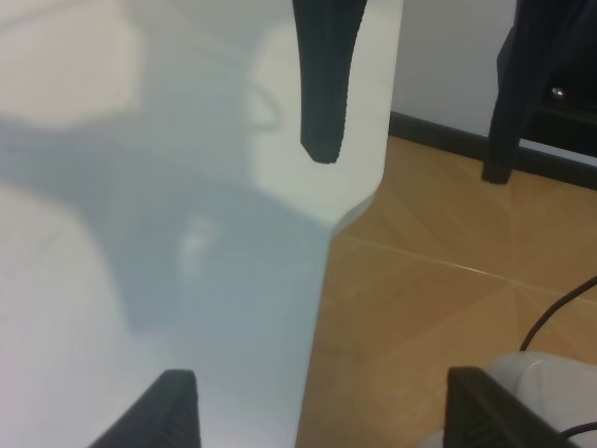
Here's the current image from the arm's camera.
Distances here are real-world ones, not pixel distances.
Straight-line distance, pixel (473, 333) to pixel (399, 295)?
approximately 0.17 metres
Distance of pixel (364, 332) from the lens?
approximately 1.28 metres
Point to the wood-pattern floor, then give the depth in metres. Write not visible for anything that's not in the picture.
(472, 256), 1.45 metres
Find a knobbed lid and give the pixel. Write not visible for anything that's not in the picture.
not visible
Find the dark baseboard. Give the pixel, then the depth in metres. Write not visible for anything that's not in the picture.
(441, 136), 1.61 metres
